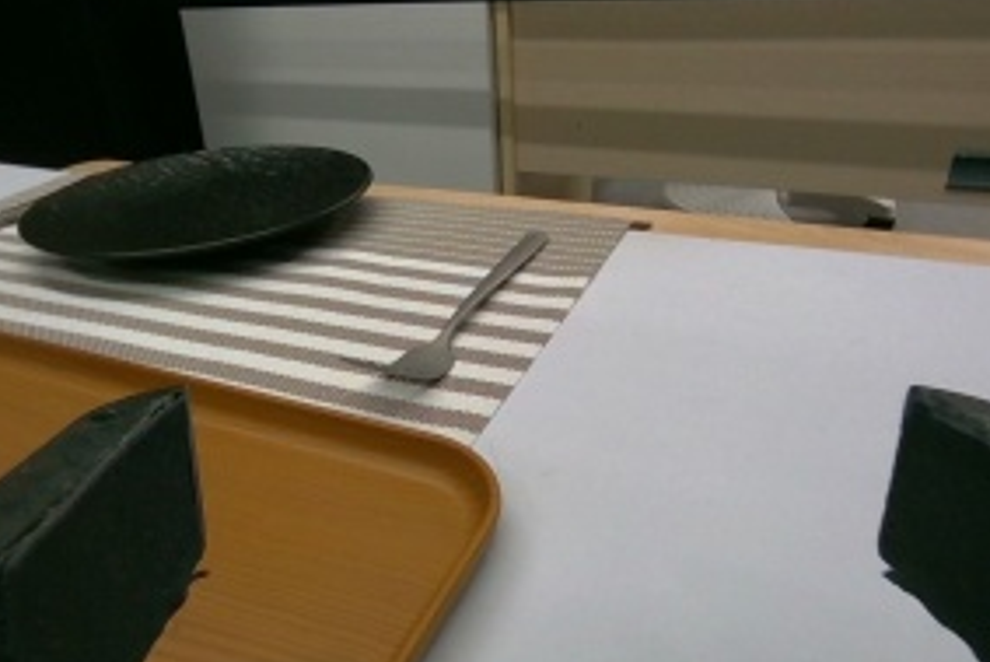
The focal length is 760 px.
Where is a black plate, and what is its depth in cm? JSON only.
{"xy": [201, 201], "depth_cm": 49.2}
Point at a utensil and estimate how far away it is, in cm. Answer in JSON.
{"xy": [428, 359], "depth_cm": 31.4}
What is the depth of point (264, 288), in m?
0.384
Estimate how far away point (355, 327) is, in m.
0.344
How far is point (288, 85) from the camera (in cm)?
165.8
